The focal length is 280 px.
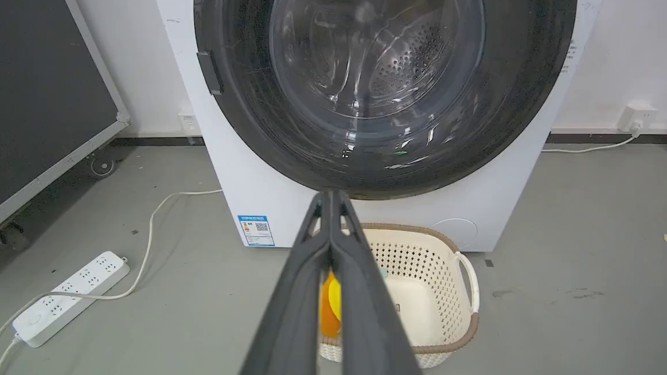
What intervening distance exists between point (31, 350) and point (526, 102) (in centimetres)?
106.0

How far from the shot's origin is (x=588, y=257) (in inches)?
25.71

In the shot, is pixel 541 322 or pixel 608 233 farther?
pixel 608 233

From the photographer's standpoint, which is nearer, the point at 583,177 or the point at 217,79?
the point at 217,79

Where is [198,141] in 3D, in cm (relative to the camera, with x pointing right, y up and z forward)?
(-57.8, 19.6, 118.5)

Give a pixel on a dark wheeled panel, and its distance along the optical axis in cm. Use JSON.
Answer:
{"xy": [36, 98], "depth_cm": 78.0}

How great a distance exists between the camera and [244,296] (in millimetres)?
644

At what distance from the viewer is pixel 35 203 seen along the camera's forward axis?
98.7 centimetres

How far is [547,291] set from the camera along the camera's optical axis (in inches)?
23.64

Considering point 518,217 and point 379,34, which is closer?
point 379,34

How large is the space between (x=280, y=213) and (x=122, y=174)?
861mm

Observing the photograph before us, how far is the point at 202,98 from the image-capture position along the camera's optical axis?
0.460 m

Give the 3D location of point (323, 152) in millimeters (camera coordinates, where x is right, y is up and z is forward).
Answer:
(-19, 61, 485)

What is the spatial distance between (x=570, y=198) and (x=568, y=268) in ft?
0.914

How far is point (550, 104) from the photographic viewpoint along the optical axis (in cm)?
42.1

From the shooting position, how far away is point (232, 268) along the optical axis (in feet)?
2.318

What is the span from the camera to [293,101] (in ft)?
1.541

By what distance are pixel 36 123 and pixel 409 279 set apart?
1130 millimetres
